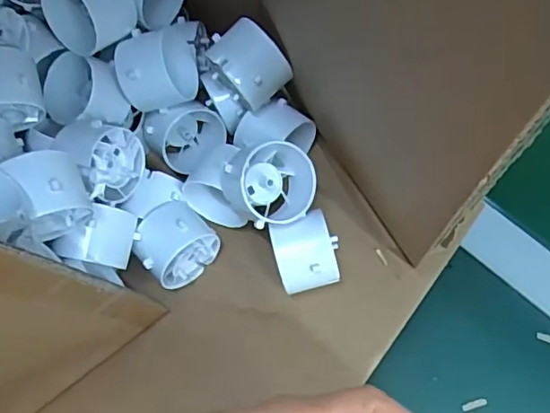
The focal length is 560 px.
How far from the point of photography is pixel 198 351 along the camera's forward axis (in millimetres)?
399

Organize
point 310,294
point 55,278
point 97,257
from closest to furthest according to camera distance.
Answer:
point 55,278
point 97,257
point 310,294

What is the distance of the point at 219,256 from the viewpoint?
392 mm

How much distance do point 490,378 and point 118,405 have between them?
265mm

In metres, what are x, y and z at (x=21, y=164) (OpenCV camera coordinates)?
(-0.133, -0.022, 0.292)

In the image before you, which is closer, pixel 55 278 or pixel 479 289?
pixel 55 278

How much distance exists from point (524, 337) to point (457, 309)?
0.170ft

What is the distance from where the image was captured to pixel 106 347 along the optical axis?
14.53 inches

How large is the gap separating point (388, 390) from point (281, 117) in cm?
20.4

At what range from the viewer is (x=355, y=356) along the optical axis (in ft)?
1.188

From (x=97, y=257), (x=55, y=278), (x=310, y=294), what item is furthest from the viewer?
(x=310, y=294)

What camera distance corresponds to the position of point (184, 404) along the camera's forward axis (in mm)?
402

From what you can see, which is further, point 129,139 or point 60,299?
point 129,139

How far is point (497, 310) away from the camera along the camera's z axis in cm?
40.7

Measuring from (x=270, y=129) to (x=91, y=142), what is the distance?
116 millimetres

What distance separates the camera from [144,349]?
15.44 inches

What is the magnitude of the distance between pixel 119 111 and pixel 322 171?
0.488ft

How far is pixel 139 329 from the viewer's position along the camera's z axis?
1.261 feet

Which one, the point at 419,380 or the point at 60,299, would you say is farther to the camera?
the point at 419,380

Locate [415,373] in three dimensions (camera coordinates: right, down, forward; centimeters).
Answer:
(10.1, 11.9, 39.7)

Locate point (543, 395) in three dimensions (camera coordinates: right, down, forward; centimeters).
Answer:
(19.0, 13.3, 39.3)

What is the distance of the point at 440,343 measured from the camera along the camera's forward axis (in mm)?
401

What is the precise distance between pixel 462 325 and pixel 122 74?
29.4 centimetres
